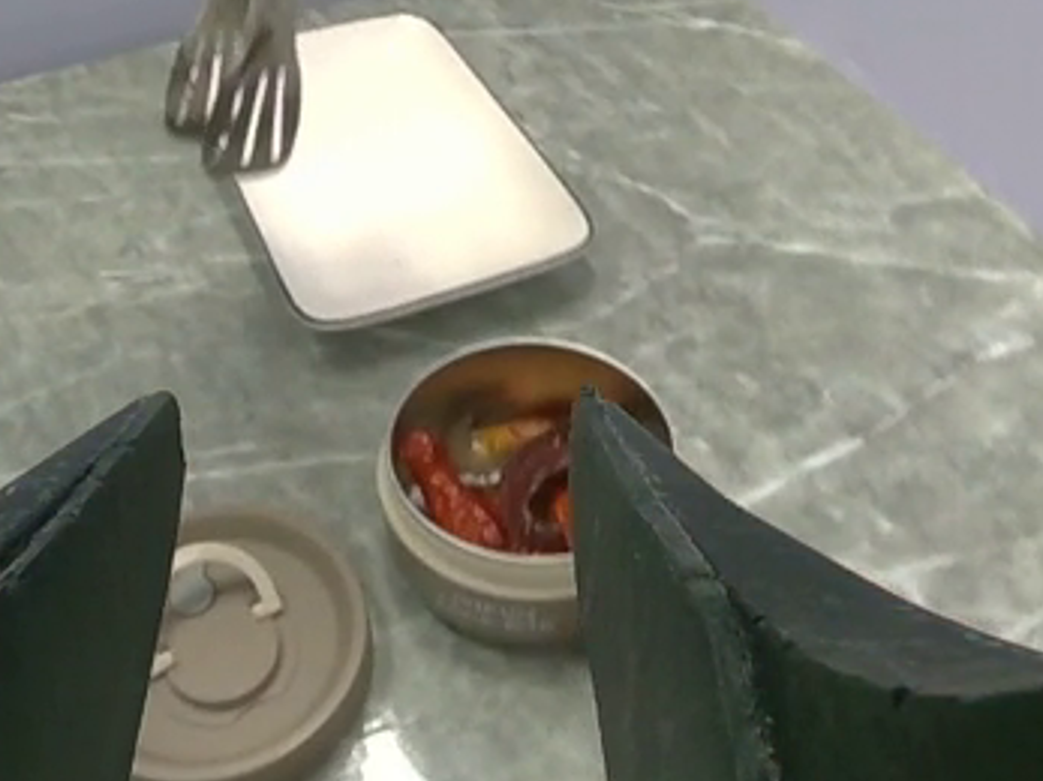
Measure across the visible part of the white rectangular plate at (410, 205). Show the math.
Physical span ≈ 15.0 cm
Edge pixels: (249, 211), (512, 123)
Apparent span = √((512 − 249)² + (211 − 123)²) = 277 px
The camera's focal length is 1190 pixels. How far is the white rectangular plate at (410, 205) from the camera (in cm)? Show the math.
Distance from the camera = focal length × physical span / apparent span = 1190 × 15.0 / 277 = 64.4 cm
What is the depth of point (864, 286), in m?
0.577
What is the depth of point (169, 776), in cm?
39.6
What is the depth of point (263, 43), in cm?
46.2
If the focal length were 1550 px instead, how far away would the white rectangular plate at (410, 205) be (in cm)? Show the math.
Distance from the camera = focal length × physical span / apparent span = 1550 × 15.0 / 277 = 83.9 cm
